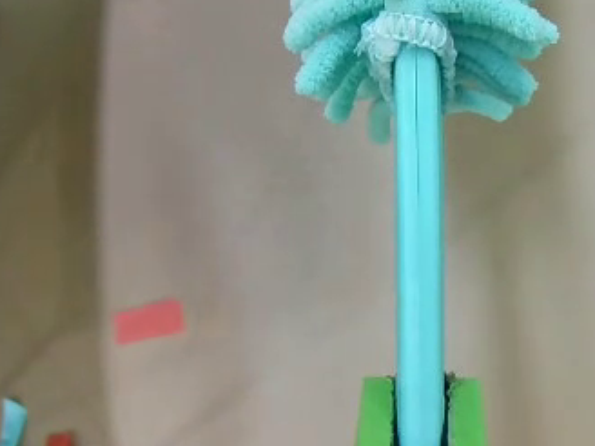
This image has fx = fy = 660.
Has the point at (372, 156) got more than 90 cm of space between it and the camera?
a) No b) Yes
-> a)
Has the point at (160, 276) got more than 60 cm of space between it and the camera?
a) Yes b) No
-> b)
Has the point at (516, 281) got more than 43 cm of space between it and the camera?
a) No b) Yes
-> a)
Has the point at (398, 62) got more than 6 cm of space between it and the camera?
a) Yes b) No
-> a)
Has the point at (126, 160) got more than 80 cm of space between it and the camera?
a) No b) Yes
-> a)
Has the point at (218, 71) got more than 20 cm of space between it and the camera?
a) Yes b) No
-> a)
